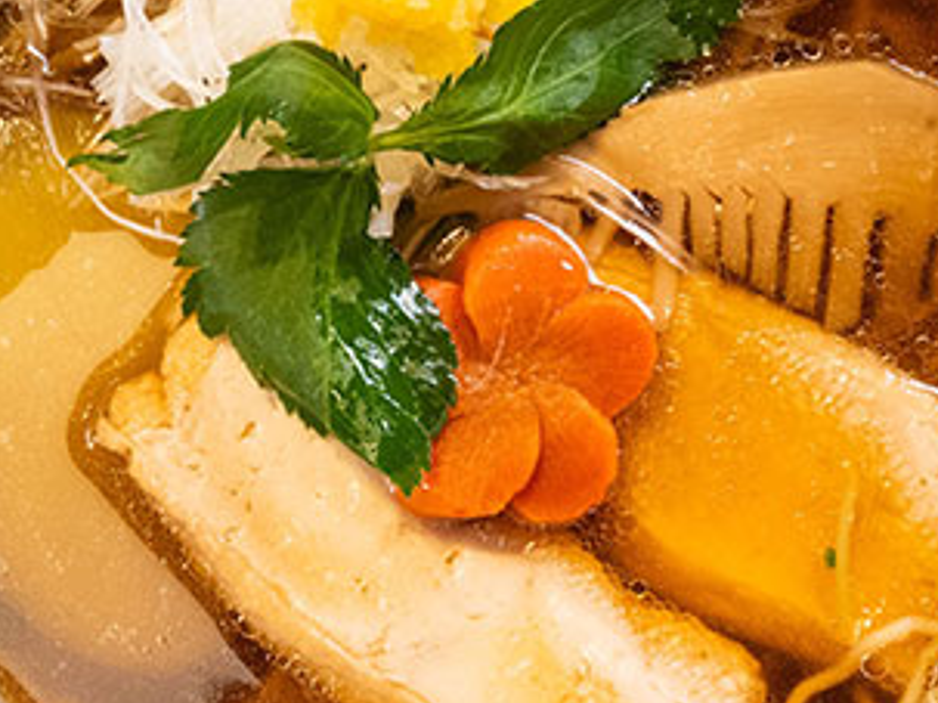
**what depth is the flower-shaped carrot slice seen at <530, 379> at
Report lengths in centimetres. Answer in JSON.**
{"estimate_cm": 28.9}

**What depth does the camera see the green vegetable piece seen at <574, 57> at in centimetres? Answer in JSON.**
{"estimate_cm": 27.9}

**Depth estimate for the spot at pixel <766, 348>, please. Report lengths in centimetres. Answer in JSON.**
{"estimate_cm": 29.3}

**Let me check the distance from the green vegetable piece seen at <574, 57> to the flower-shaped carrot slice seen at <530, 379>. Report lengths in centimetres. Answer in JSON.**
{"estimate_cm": 4.3}

